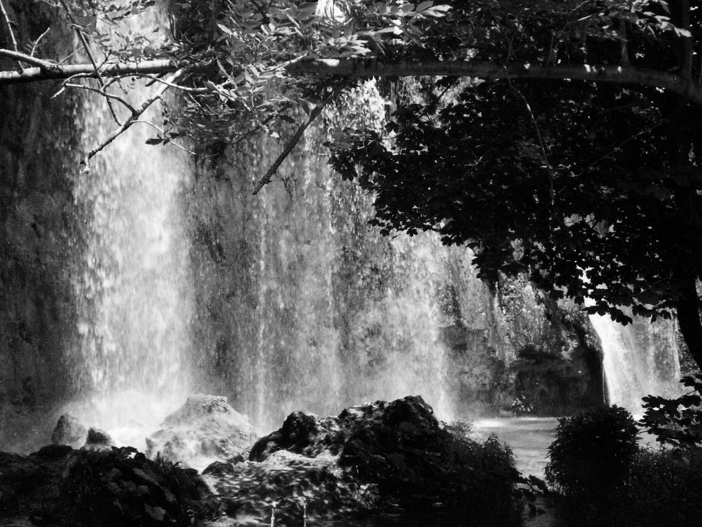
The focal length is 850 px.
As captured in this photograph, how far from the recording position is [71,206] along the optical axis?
15992mm

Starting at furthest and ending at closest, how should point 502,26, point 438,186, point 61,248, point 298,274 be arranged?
point 298,274 > point 61,248 > point 438,186 > point 502,26

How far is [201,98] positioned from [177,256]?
39.3 feet

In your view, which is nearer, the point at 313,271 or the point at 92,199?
the point at 92,199

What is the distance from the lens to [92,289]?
52.9 feet

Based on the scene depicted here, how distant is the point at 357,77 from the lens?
568 centimetres

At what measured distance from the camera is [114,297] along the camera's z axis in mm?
16282

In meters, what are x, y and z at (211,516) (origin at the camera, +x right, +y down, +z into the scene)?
(-1.27, 2.30, 7.65)

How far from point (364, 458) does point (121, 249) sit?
932cm

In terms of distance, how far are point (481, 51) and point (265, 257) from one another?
1255cm

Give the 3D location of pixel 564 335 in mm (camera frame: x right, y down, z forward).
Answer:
(5281, 1771, 21118)

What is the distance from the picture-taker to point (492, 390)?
20.7 m

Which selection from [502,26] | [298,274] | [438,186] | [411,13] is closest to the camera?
[411,13]

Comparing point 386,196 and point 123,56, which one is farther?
point 386,196

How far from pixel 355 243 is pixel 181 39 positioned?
13.8m

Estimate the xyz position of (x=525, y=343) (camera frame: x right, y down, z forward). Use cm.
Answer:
(431, 198, 2105)

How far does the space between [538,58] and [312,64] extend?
8.23ft

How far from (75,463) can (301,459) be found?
2307 millimetres

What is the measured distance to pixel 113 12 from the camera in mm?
6673

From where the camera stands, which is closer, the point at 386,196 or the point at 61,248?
the point at 386,196

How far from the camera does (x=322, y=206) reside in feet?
63.6

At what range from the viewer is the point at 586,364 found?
21.3 metres

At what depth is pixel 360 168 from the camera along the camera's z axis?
16127mm
